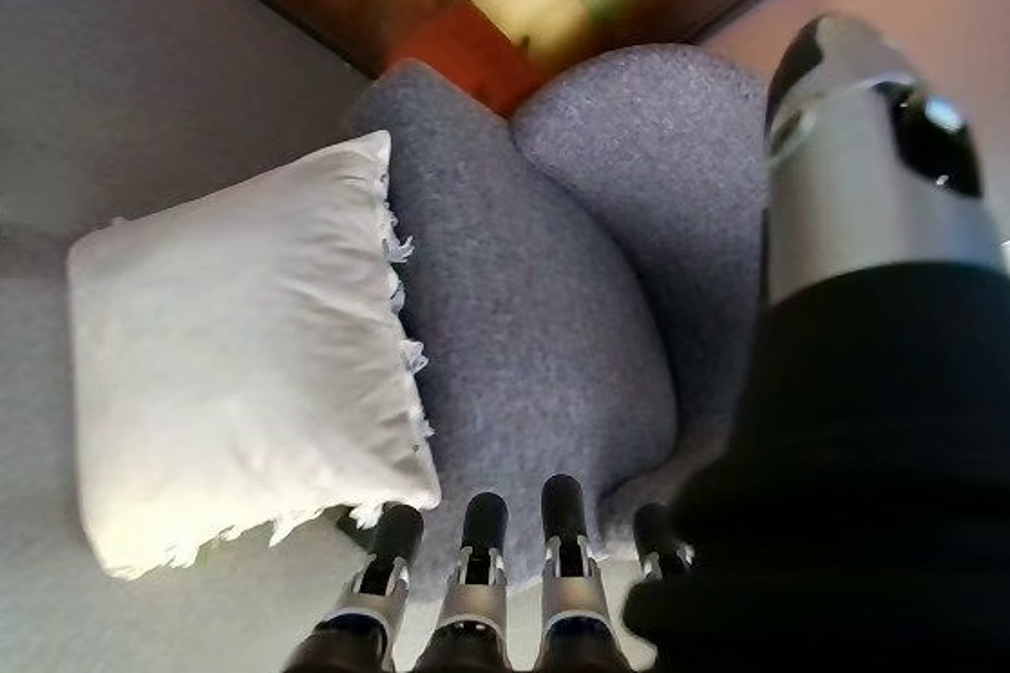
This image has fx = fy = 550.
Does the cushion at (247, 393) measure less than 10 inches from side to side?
no
